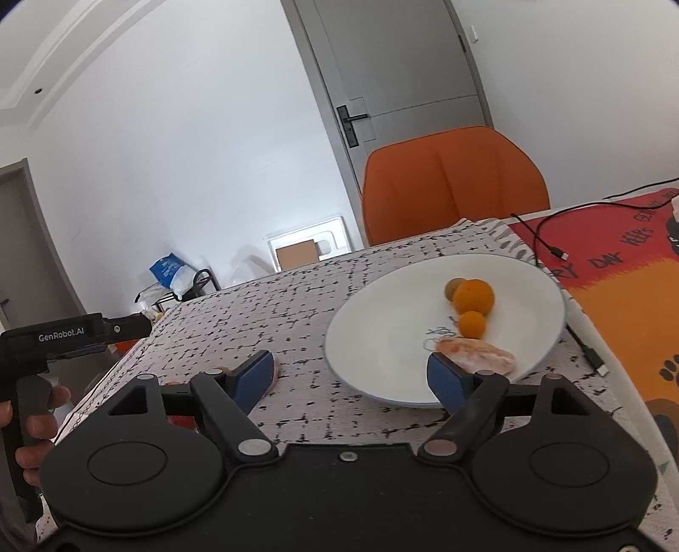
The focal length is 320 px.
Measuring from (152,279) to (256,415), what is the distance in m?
2.244

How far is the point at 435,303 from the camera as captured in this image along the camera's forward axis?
31.7cm

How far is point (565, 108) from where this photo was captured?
2.478 ft

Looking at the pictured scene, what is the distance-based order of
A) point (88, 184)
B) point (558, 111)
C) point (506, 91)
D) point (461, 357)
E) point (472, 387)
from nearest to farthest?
point (472, 387)
point (461, 357)
point (558, 111)
point (506, 91)
point (88, 184)

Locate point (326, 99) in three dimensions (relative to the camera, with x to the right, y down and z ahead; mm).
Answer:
(-118, -952, 1474)

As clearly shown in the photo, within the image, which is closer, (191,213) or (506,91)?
(506,91)

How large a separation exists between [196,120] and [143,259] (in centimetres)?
107.9

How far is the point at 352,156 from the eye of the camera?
160.5 cm

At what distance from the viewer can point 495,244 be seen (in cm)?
39.9

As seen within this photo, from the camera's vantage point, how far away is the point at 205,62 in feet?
4.548

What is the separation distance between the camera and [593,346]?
186 millimetres

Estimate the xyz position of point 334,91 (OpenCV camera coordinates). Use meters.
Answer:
(-0.078, -0.997, 1.454)

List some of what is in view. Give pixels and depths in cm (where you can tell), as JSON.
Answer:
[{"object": "pink segment", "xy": [480, 357], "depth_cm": 20.7}, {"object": "black cable", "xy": [557, 252]}, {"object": "brown fruit", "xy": [453, 286]}, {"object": "red-orange mat", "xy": [616, 298], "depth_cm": 23.3}, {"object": "white plate", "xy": [382, 323], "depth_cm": 30.8}]

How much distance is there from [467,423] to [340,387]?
0.209 m

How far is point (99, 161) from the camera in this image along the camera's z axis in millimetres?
1643

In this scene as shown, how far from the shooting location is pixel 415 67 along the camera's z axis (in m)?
1.364

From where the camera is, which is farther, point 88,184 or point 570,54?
point 88,184

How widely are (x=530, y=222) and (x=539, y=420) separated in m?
0.480
